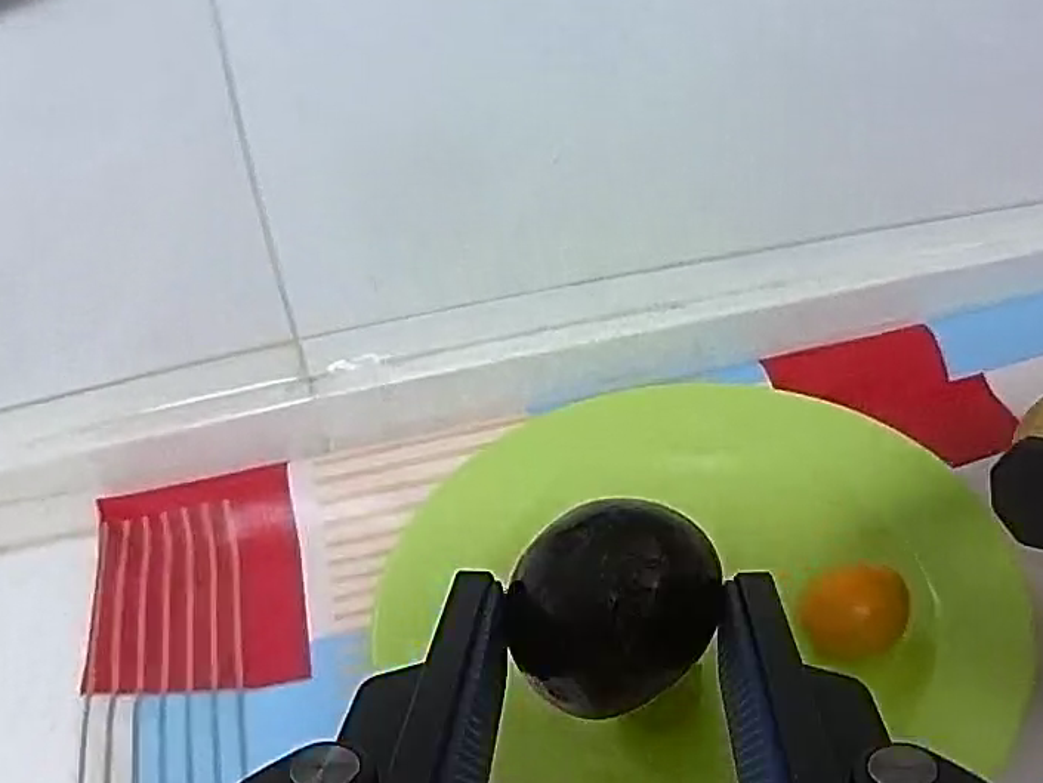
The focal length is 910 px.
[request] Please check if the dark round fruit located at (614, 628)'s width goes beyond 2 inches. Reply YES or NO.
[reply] NO
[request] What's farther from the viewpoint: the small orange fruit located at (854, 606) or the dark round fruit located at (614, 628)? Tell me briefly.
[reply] I think the small orange fruit.
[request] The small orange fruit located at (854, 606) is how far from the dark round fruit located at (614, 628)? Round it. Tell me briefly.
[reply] roughly 7 inches
